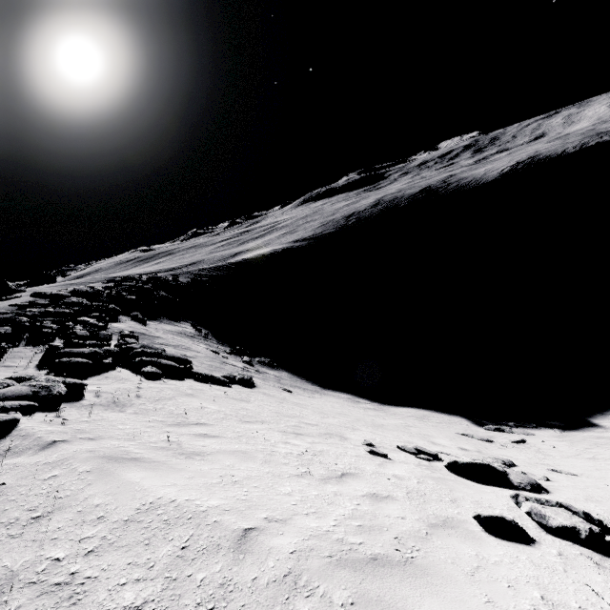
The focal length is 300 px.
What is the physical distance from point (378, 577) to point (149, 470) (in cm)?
372

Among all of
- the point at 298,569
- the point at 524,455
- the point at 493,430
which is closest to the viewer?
the point at 298,569

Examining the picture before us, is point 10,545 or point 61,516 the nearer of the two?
point 10,545

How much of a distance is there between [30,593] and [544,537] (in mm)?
7056

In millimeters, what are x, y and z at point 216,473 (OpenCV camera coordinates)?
(-1548, 2954, 5355)

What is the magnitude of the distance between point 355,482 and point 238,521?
3210 mm

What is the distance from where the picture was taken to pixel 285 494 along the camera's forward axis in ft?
16.3

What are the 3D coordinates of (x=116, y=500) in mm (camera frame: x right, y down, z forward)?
(-2524, 2626, 4090)

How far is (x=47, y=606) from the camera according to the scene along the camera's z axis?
280 cm

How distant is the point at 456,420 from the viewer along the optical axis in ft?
65.0

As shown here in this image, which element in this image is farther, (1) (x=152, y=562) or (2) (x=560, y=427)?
(2) (x=560, y=427)

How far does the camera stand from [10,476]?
454cm

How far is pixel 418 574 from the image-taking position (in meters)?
3.40

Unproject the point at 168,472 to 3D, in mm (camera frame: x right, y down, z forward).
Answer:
(-2239, 2738, 4992)

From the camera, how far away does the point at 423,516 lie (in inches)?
202

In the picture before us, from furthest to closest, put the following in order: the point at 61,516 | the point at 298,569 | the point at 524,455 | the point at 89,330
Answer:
the point at 89,330 > the point at 524,455 > the point at 61,516 > the point at 298,569

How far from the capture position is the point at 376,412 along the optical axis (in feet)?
63.7

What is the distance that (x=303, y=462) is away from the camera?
6.88 meters

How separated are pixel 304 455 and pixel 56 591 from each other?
5185 millimetres

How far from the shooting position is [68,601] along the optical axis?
285 centimetres

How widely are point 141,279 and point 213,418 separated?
2806 centimetres

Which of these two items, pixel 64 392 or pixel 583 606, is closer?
pixel 583 606

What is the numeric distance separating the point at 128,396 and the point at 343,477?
6.98 m
